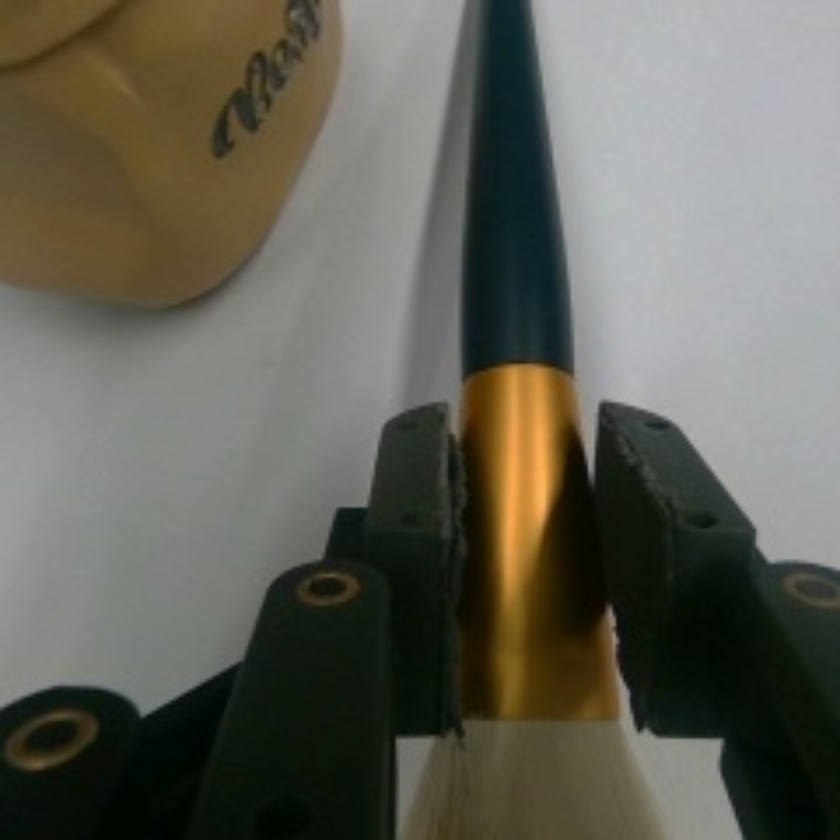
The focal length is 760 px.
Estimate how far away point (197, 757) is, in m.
0.064
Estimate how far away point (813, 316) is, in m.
0.138
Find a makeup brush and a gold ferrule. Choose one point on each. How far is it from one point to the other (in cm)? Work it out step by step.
Makeup brush: pixel (533, 778), depth ≈ 7.4 cm
Gold ferrule: pixel (537, 673), depth ≈ 8.1 cm
Offset in the image plane ≈ 0.8 cm
Depth offset = 8.1 - 7.4 = 0.7 cm
Distance = sqrt(offset in the image plane^2 + depth offset^2) = sqrt(0.8^2 + 0.7^2) = 1.1 cm
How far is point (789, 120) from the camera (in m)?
0.146
